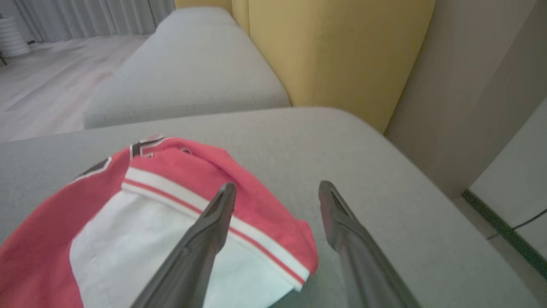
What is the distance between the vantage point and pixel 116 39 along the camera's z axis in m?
2.636

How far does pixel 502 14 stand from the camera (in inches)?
14.16

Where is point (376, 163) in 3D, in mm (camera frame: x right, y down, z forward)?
(157, -11, 321)

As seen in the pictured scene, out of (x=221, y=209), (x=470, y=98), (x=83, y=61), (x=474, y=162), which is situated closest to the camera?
(x=221, y=209)

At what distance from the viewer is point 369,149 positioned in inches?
13.75

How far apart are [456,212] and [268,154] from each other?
10.16 inches

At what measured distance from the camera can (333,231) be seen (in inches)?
3.42

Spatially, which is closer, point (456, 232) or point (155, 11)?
point (456, 232)

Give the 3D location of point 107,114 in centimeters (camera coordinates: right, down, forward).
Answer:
(-41.1, -14.0, 51.0)

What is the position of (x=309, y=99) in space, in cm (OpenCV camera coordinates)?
(9.7, -19.6, 57.8)

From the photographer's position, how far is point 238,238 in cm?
16.3

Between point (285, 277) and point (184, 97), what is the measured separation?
52.9 cm

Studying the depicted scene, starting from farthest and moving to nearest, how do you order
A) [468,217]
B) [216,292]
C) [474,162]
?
1. [468,217]
2. [474,162]
3. [216,292]

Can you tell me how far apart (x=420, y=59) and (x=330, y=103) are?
26.2 cm

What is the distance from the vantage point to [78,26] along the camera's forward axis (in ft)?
8.815

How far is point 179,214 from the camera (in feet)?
0.514

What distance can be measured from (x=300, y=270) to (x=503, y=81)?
0.580 m

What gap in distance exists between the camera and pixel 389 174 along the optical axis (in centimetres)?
30.3

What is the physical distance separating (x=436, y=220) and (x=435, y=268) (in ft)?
0.219

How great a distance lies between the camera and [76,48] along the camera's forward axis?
234.0 cm

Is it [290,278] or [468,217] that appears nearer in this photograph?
[290,278]

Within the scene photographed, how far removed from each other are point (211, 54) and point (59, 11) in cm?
353.7

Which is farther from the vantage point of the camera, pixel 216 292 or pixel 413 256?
pixel 413 256
